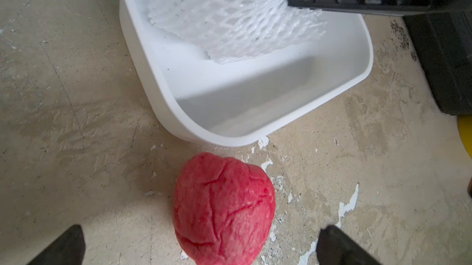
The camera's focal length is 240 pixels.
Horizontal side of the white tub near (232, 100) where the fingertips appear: left
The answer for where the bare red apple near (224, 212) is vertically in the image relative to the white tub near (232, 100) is down.
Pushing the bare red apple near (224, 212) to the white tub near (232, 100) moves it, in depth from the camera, farther
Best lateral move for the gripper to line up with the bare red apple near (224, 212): right.
